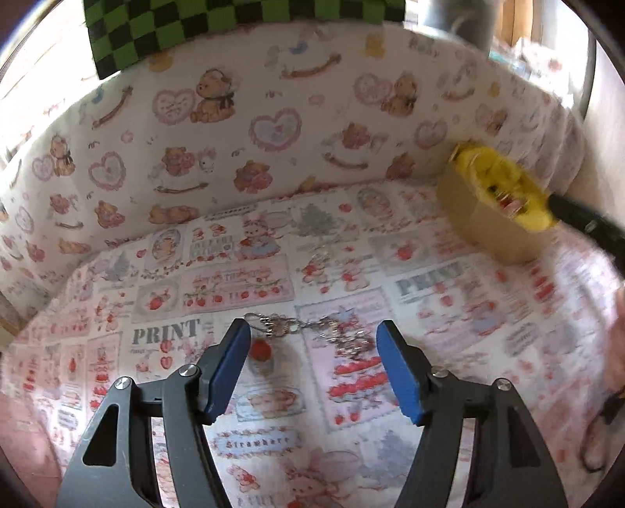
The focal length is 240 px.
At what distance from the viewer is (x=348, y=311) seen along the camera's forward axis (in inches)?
5.29

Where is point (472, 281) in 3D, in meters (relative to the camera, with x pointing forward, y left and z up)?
(0.139, -0.112, -0.014)

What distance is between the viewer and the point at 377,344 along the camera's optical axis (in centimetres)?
11.4

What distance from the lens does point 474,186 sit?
0.462 feet

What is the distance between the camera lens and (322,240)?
16.6 centimetres

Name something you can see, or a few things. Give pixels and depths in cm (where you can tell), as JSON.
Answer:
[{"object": "printed cloth", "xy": [242, 281], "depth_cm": 14.6}, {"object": "silver chain", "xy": [331, 331]}]

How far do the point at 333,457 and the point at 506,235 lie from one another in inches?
7.07

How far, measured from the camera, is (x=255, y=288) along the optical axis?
144 mm

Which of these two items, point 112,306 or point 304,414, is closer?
point 304,414

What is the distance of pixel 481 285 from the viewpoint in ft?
0.446

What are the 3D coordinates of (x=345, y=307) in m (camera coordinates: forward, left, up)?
(0.136, -0.020, -0.027)

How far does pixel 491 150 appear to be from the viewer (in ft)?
0.571

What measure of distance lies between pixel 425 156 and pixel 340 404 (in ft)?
0.685

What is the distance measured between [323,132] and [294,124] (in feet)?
0.075

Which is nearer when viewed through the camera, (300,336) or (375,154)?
(300,336)

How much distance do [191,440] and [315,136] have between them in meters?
0.181

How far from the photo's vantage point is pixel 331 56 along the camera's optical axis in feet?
0.355

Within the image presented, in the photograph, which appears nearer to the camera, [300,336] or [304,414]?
[304,414]
